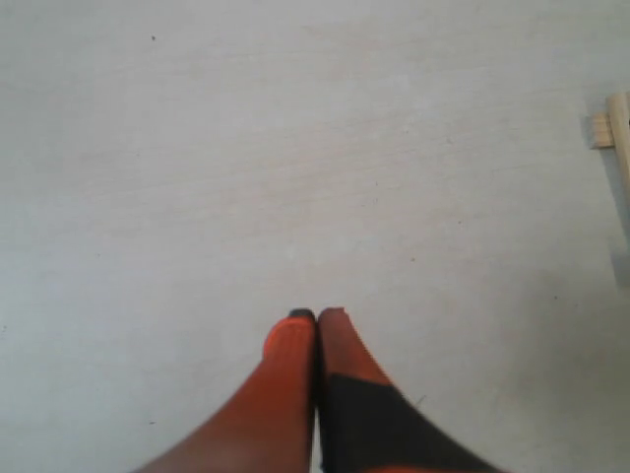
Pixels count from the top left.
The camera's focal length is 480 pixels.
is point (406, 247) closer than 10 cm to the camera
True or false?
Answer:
false
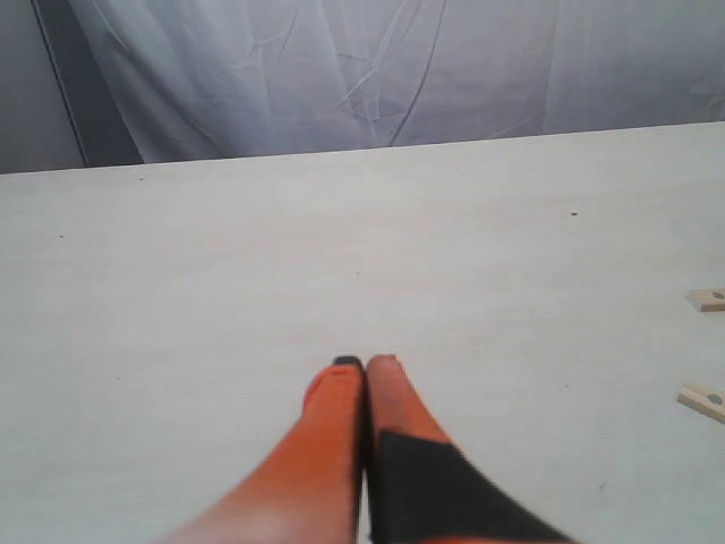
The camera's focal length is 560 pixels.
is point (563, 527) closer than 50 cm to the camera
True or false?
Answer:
true
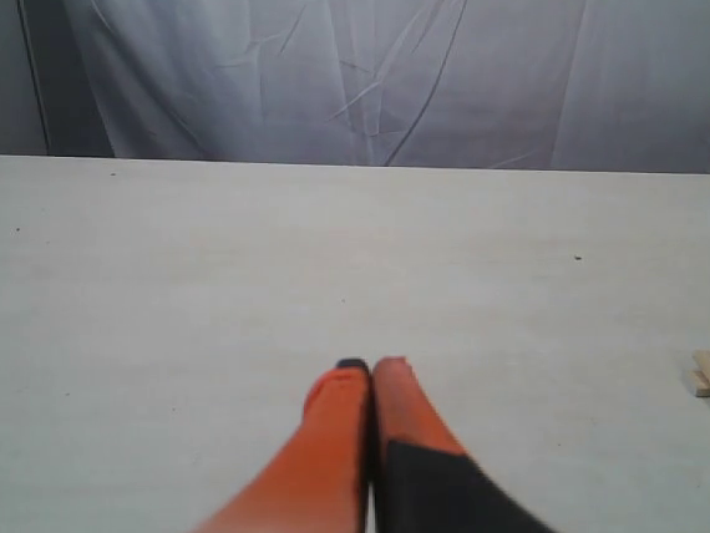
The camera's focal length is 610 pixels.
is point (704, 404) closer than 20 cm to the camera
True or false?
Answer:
false
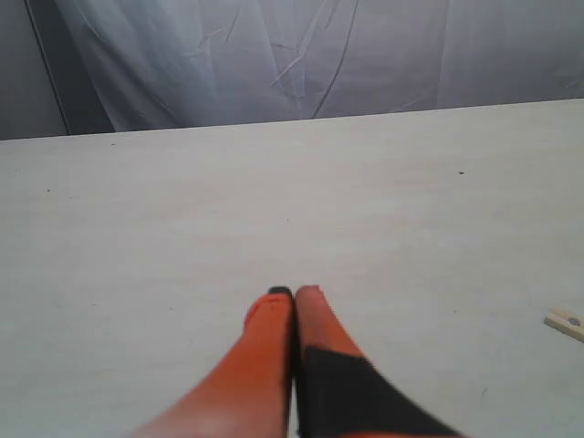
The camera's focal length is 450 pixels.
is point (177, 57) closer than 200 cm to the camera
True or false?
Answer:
true
